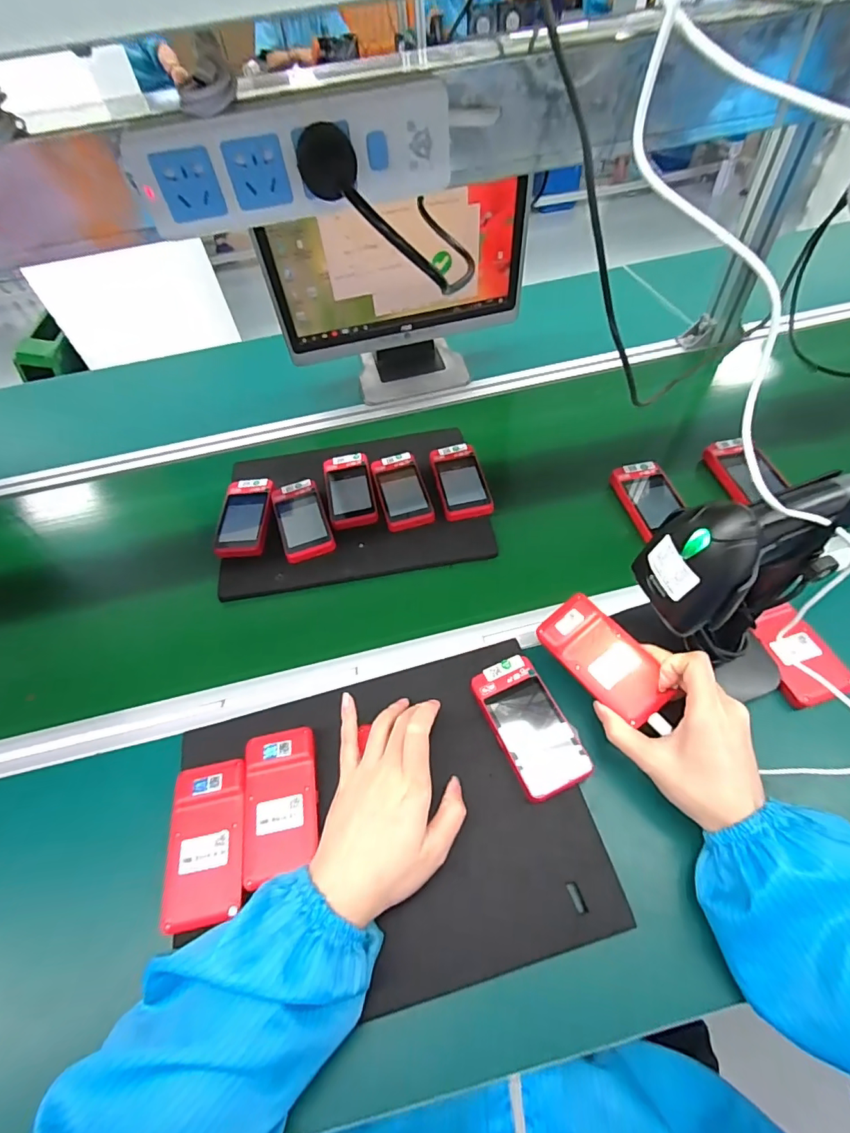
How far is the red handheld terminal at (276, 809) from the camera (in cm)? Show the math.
Edges: (280, 732), (280, 875)
Real size ≈ 12.6 cm
Size in the image = 875 − 732 = 143 px
Focal length ≈ 480 px
Distance from the camera = focal length × real size ÷ size in the image = 480 × 12.6 ÷ 143 = 42.3 cm
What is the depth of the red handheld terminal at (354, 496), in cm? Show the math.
Edges: (343, 455), (355, 527)
Real size ≈ 10.0 cm
Size in the image = √((355 − 343)² + (527 − 455)²) = 73 px
Distance from the camera = focal length × real size ÷ size in the image = 480 × 10.0 ÷ 73 = 65.8 cm
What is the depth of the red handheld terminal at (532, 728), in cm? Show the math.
Edges: (498, 663), (566, 790)
Real size ≈ 13.2 cm
Size in the image = √((566 − 498)² + (790 − 663)²) = 144 px
Distance from the camera = focal length × real size ÷ size in the image = 480 × 13.2 ÷ 144 = 44.0 cm
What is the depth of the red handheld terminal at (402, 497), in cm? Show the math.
Edges: (392, 455), (413, 529)
Real size ≈ 10.3 cm
Size in the image = √((413 − 392)² + (529 − 455)²) = 77 px
Distance from the camera = focal length × real size ÷ size in the image = 480 × 10.3 ÷ 77 = 64.2 cm
